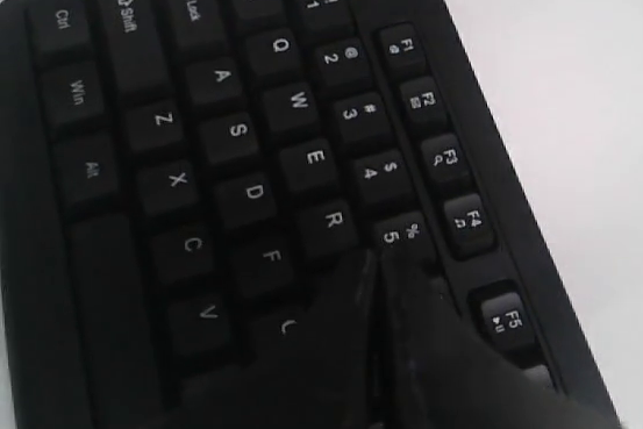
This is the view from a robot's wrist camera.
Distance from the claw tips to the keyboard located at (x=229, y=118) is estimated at 7.6 cm.
